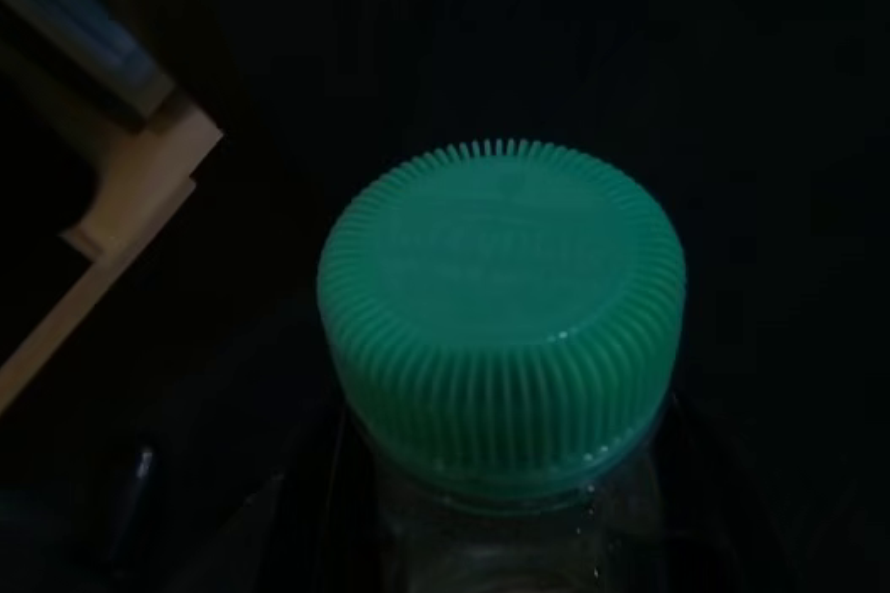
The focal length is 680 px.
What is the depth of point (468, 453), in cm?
6.2
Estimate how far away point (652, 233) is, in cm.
7.1
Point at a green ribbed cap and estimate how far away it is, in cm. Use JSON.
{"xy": [502, 281], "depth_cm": 6.5}
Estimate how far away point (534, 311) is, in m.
0.062
